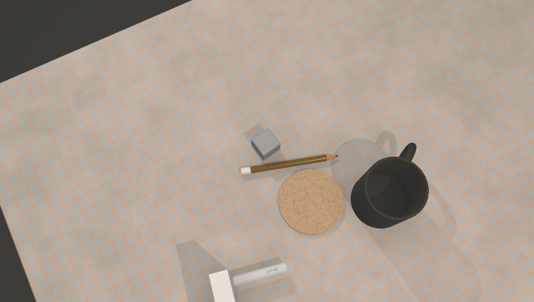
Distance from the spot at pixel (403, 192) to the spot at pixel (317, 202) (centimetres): 12.1
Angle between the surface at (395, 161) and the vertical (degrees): 2
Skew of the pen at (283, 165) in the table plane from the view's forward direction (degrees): 76
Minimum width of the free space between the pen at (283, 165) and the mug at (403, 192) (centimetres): 4.2
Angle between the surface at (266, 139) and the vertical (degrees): 90
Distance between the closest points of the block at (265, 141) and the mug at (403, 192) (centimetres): 11.4
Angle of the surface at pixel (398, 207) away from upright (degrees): 90
